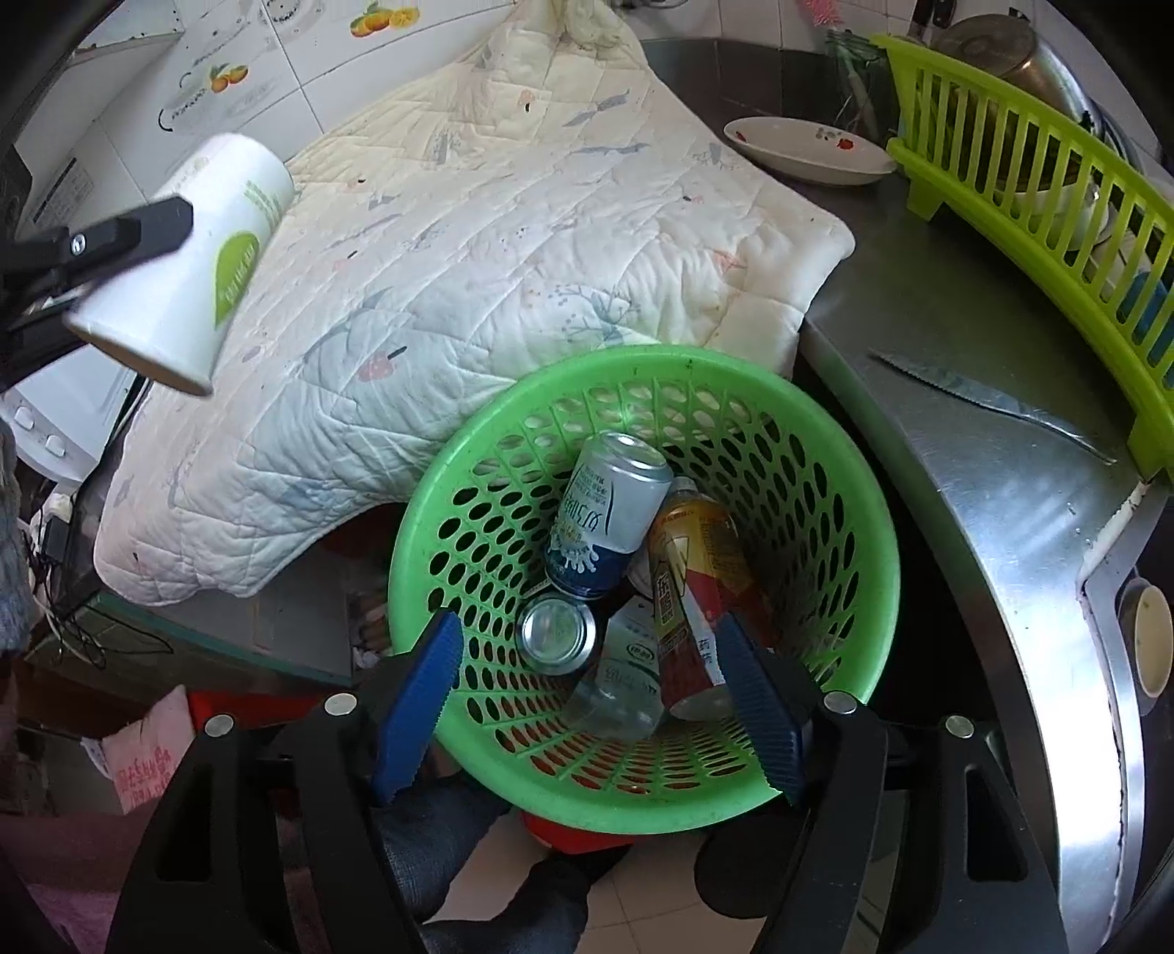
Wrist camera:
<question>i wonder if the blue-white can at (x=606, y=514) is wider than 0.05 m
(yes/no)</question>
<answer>yes</answer>
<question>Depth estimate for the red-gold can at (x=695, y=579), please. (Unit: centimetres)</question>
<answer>It's 26.5 cm away.</answer>
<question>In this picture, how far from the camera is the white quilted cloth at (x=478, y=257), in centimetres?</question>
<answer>The depth is 29.9 cm.</answer>
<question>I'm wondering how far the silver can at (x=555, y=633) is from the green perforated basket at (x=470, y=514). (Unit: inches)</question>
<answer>About 4.3 in.</answer>
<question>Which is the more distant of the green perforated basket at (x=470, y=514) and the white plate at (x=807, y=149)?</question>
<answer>The white plate.</answer>
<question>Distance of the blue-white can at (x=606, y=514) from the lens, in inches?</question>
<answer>It's about 11.5 in away.</answer>
